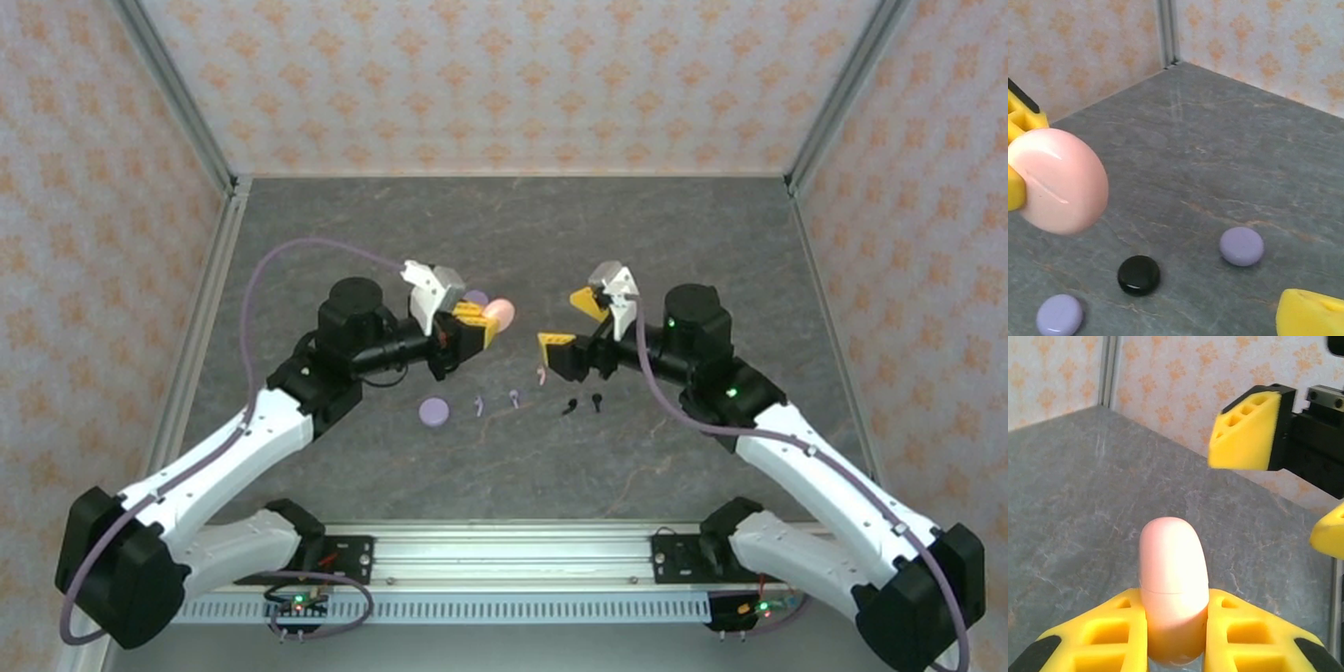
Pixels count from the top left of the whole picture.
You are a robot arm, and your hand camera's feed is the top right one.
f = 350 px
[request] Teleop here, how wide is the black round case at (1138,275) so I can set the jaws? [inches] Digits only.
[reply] 1.9
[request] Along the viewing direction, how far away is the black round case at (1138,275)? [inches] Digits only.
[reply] 15.1
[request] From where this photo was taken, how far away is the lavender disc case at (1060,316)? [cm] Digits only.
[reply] 36.5
